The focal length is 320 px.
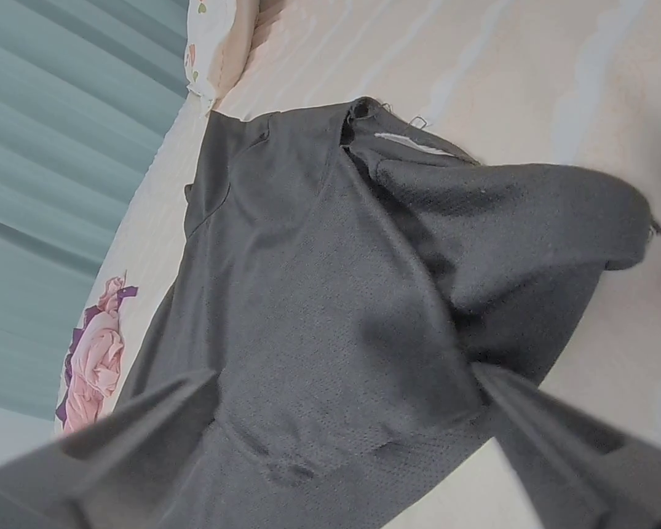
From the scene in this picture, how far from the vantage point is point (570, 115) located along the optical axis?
9.7 cm

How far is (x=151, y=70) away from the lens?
1154 mm

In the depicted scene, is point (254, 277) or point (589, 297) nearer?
point (589, 297)

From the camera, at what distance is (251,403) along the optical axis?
0.550 ft

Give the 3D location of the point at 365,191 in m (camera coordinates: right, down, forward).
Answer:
(0.017, -0.035, 0.150)

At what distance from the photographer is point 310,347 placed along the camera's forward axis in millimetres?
146

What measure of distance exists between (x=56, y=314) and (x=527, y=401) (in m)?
2.188

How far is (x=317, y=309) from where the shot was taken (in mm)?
154

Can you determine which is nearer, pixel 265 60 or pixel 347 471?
pixel 347 471

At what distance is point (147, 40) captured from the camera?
1.074m

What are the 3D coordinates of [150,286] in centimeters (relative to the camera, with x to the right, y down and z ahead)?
(-27.0, 3.9, 44.7)

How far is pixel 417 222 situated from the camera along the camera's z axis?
0.431 feet

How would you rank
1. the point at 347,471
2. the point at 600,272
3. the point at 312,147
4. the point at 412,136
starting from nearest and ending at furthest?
the point at 600,272 → the point at 347,471 → the point at 412,136 → the point at 312,147

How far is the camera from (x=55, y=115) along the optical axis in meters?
1.051

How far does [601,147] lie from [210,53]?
0.606m

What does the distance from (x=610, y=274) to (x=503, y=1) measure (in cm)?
17.3

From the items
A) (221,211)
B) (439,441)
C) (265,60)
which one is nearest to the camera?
(439,441)

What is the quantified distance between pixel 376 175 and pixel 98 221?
1.722m

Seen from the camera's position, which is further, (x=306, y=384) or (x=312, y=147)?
(x=312, y=147)

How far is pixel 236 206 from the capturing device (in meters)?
0.284

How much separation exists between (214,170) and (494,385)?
0.337 metres

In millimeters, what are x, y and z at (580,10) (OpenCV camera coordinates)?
(124, -118, 98)

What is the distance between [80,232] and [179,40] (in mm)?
1069
